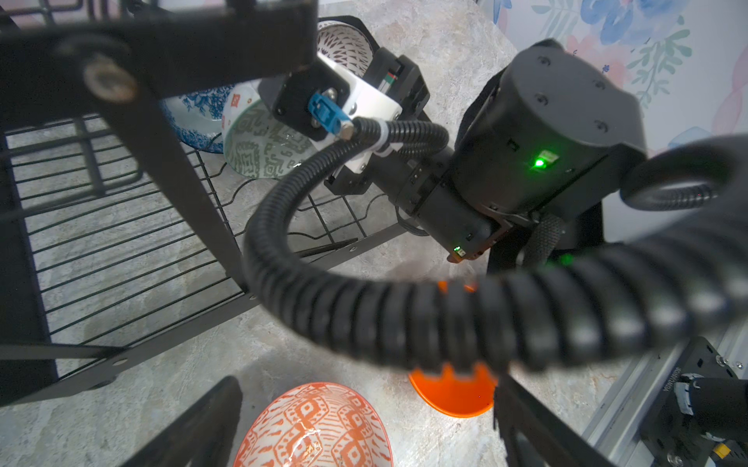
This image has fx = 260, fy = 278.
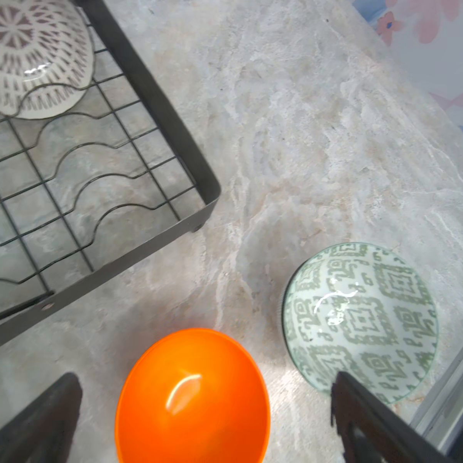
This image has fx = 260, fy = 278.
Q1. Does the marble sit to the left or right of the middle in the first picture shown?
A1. left

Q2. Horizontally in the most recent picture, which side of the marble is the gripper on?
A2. left

